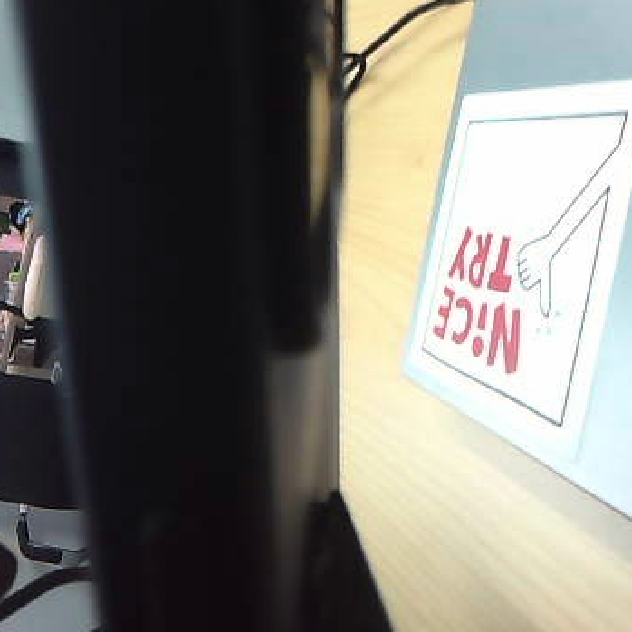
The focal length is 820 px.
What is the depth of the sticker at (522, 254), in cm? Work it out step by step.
Real span ≈ 9.4 cm
Opposite edges: (488, 424), (557, 87)
Apparent span = √((557 - 488)² + (424 - 87)²) = 344 px
Distance from the camera = focal length × real span / apparent span = 820 × 9.4 / 344 = 22.4 cm
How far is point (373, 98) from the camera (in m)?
0.409
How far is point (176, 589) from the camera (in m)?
0.061
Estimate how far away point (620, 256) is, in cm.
18.8
